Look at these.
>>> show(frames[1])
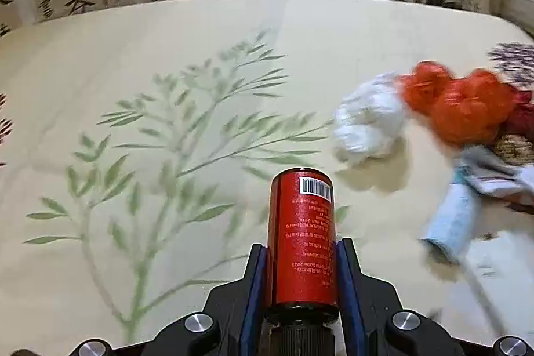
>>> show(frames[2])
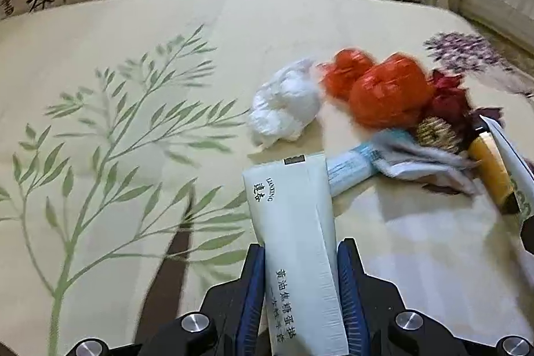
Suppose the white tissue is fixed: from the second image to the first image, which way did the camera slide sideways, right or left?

Left.

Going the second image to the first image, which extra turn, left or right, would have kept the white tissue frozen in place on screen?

Right.

